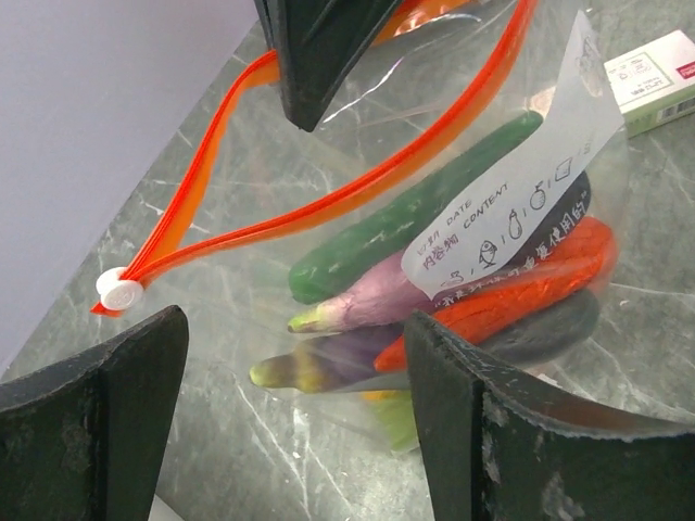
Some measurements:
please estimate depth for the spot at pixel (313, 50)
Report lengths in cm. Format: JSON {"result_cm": 19.5}
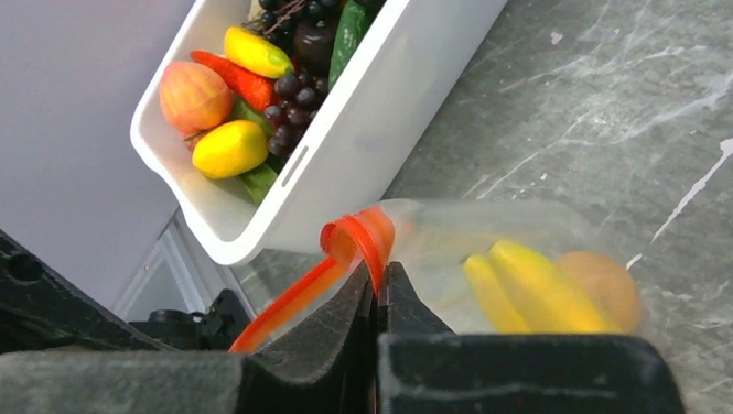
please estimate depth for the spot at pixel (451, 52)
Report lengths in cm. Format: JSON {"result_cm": 44.1}
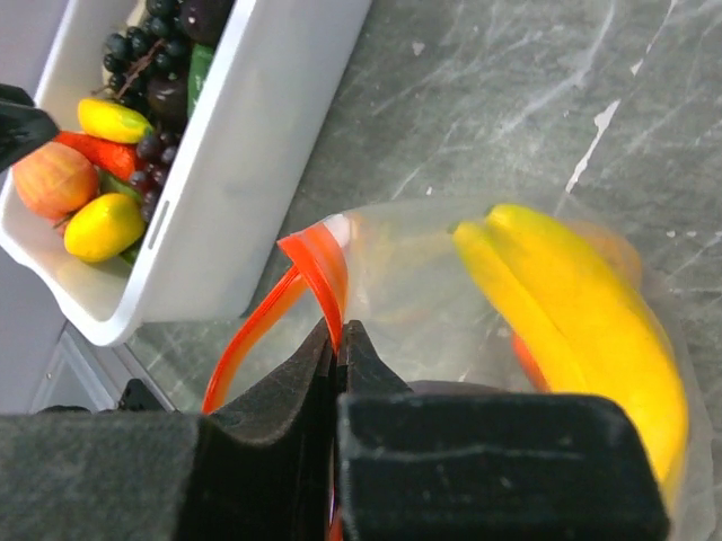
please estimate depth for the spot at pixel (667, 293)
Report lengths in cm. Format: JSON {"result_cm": 29.6}
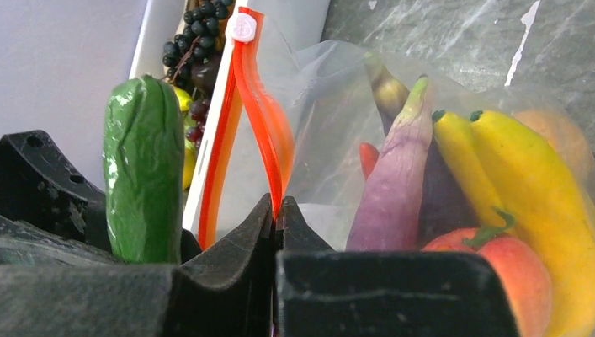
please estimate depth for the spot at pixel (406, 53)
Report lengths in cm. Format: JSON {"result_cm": 38.6}
